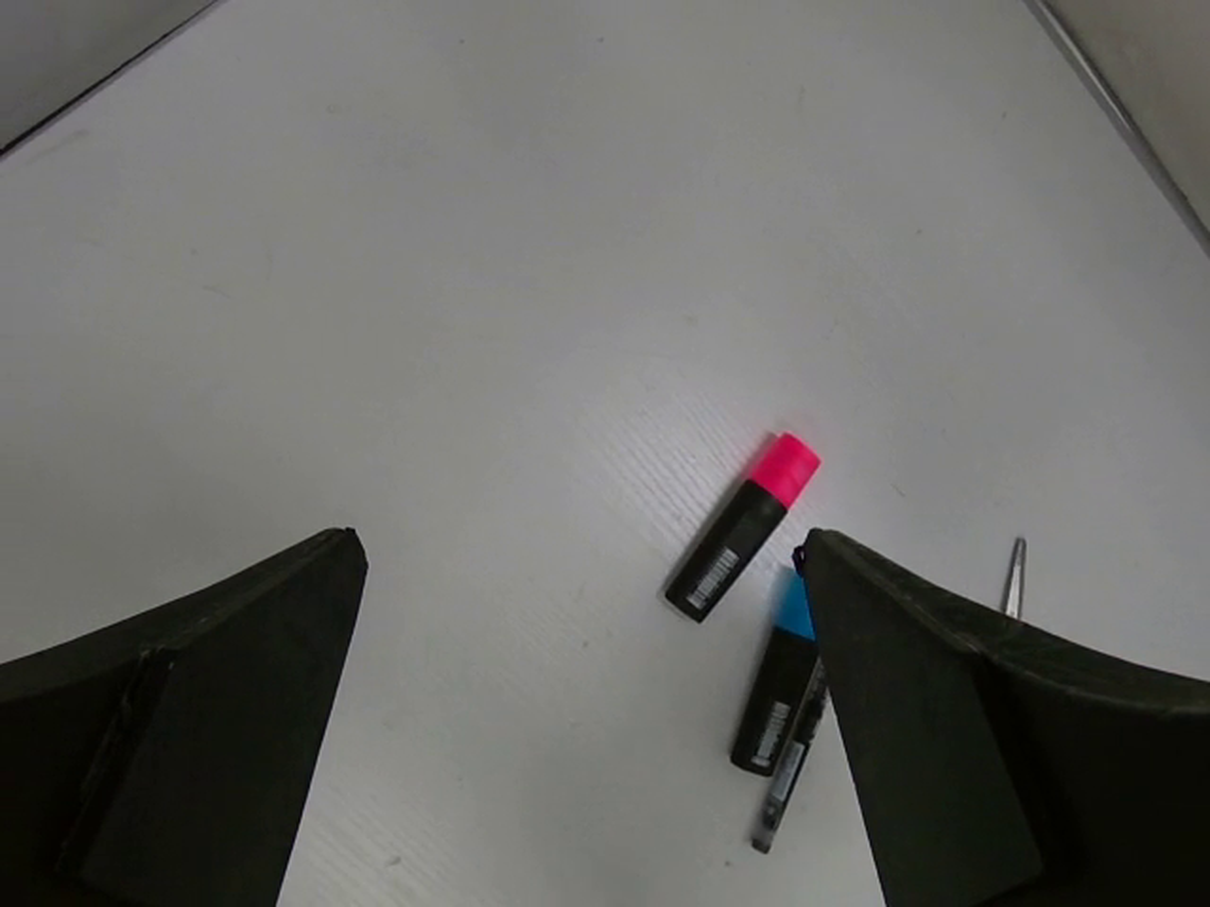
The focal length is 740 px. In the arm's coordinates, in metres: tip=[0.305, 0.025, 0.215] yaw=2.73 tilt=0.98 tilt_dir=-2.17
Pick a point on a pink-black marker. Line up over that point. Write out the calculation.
Pink-black marker: at (749, 518)
Where the gripper would land: (480, 527)
Gap right in the image ≈ 0.129 m
Gap up in the image ≈ 0.004 m
Image right, in the arm's axes = (cos(yaw), sin(yaw)) = (cos(2.73), sin(2.73)) = (-0.916, 0.400)
Image up, in the arm's axes = (-sin(yaw), cos(yaw)) = (-0.400, -0.916)
Move = gap right × image right + gap up × image up = 0.129 × (-0.916, 0.400) + 0.004 × (-0.400, -0.916) = (-0.120, 0.048) m
Target = tip + move = (0.305, 0.025) + (-0.120, 0.048) = (0.185, 0.073) m
Length of the move = √((-0.120)² + 0.048²) = 0.129 m
Lined up already (within 0.02 m)? 0.129 ≥ 0.02, so no
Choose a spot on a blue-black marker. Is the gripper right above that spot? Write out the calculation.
Blue-black marker: at (791, 652)
Where the gripper would land: (480, 527)
Gap right in the image ≈ 0.153 m
Gap up in the image ≈ -0.063 m
Image right, in the arm's axes = (cos(yaw), sin(yaw)) = (cos(2.73), sin(2.73)) = (-0.916, 0.400)
Image up, in the arm's axes = (-sin(yaw), cos(yaw)) = (-0.400, -0.916)
Move = gap right × image right + gap up × image up = 0.153 × (-0.916, 0.400) + (-0.063) × (-0.400, -0.916) = (-0.115, 0.119) m
Target = tip + move = (0.305, 0.025) + (-0.115, 0.119) = (0.190, 0.144) m
Length of the move = √((-0.115)² + 0.119²) = 0.165 m
Lined up (within 0.02 m)? 0.165 ≥ 0.02, so no
